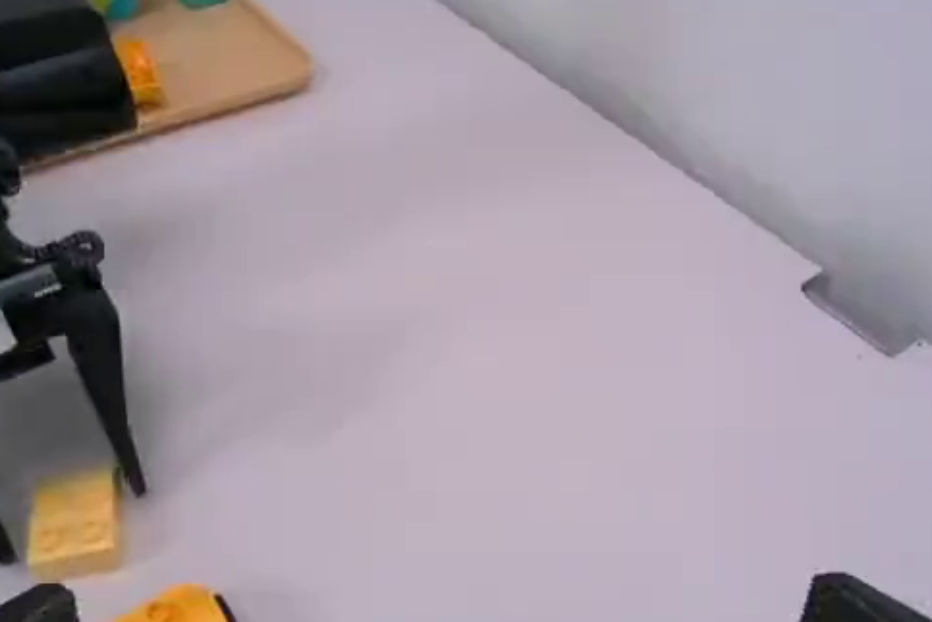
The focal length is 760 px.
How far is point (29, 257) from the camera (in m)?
0.29
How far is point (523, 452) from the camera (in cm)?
36.2
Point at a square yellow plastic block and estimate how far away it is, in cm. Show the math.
Position in the image: (74, 524)
Edge pixels: (69, 478), (75, 574)
Size in the image = sqrt((75 - 69)**2 + (574 - 478)**2) = 96 px
Real size ~ 3.9 cm
Distance = focal length * real size / size in the image = 760 * 3.9 / 96 = 30.9 cm
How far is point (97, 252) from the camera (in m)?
0.31
